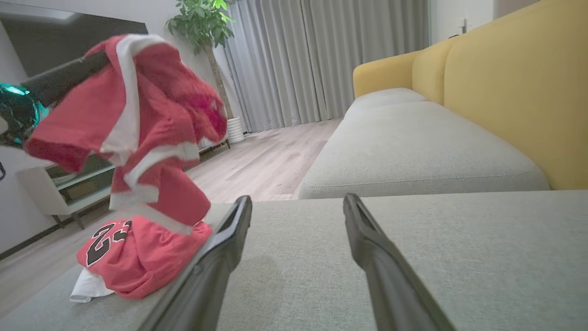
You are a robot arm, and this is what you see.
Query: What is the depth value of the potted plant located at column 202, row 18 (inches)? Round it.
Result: about 107 in
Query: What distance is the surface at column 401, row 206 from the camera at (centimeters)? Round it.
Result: about 35 cm
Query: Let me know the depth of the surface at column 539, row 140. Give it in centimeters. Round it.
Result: about 50 cm
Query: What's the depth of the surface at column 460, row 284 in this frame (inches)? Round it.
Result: about 8 in
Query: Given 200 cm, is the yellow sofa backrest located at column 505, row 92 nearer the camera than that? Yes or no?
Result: yes
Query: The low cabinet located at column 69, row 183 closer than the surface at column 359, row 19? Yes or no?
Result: yes
